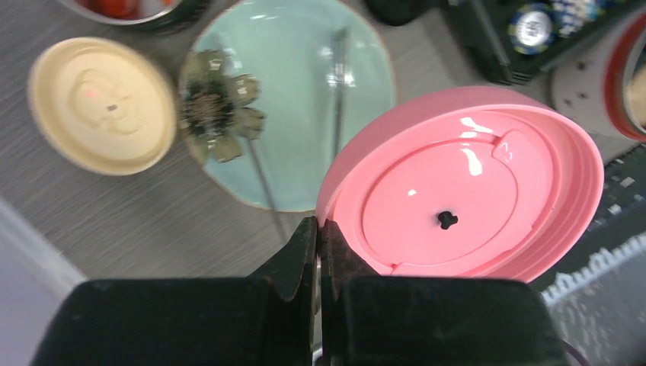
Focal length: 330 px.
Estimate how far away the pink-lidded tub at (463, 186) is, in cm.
14.2
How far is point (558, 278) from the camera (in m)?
0.401
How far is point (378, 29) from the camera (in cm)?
30.6
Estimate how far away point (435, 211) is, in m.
0.152
